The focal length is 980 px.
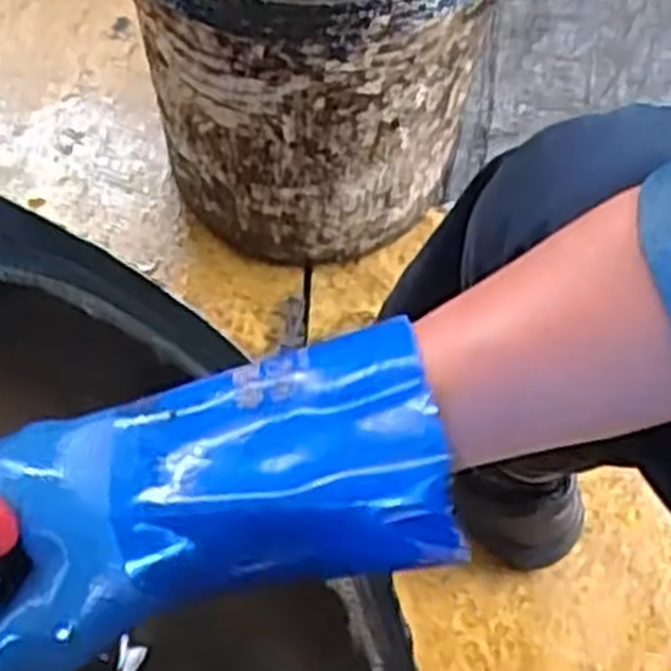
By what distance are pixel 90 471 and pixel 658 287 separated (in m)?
0.206

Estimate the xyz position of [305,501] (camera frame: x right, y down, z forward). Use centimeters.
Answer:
(-1.0, 5.3, 32.2)

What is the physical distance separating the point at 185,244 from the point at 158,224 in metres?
0.032

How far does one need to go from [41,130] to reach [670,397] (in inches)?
28.53

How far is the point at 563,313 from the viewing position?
338 millimetres

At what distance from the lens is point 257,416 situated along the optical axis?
1.122ft

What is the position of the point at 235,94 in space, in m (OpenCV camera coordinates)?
(-0.070, -0.169, 0.678)

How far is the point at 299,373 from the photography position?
0.353 m

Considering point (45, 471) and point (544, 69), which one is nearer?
point (45, 471)

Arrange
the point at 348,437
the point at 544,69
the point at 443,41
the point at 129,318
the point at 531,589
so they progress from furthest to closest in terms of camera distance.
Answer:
1. the point at 544,69
2. the point at 531,589
3. the point at 443,41
4. the point at 129,318
5. the point at 348,437

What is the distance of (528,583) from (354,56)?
43.2 cm

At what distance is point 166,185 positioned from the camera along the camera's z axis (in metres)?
0.893

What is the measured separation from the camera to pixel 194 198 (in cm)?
85.6

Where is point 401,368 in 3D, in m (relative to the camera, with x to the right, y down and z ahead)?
(0.023, 0.011, 0.345)

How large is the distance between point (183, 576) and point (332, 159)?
17.38 inches

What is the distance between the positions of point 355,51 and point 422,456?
14.68 inches

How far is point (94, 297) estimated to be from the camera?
53.0 cm

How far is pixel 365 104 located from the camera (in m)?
0.680

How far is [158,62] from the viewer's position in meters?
0.718

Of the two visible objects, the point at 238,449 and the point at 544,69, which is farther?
the point at 544,69

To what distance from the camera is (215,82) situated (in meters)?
0.676

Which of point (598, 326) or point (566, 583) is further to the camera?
point (566, 583)

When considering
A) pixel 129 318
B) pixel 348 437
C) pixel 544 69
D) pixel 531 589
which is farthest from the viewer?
pixel 544 69
